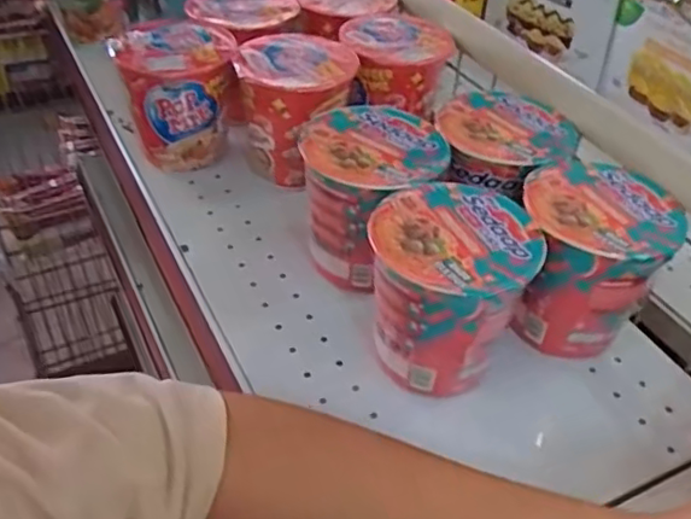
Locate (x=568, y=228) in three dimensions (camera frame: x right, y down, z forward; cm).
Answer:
(14.4, -2.0, 46.5)

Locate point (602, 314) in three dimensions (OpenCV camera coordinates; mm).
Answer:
(174, 37, 487)

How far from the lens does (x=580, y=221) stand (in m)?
0.47

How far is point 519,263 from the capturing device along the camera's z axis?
430 millimetres

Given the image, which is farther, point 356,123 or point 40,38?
point 40,38

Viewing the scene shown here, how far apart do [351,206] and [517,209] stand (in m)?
0.11

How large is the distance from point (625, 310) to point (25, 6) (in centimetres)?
83.9

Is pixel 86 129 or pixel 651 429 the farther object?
pixel 86 129

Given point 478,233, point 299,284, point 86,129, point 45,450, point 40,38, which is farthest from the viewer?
point 86,129

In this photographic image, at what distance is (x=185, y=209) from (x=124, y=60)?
0.13 m

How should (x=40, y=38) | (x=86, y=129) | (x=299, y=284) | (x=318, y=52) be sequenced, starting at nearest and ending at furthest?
(x=299, y=284) < (x=318, y=52) < (x=40, y=38) < (x=86, y=129)

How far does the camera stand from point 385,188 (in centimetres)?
47.7

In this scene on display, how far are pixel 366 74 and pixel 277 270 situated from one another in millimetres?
191

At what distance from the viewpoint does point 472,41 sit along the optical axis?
674 millimetres

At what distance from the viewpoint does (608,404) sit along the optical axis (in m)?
0.50

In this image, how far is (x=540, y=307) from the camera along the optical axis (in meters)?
0.49

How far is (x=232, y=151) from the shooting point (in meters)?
0.69

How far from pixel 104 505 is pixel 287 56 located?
16.79 inches

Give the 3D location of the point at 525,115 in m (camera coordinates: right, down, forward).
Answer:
(0.142, -0.113, 0.568)

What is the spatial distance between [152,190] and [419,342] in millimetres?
307

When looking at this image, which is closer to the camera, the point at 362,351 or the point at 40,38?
the point at 362,351

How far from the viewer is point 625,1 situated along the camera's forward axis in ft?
2.43

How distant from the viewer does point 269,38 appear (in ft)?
2.09
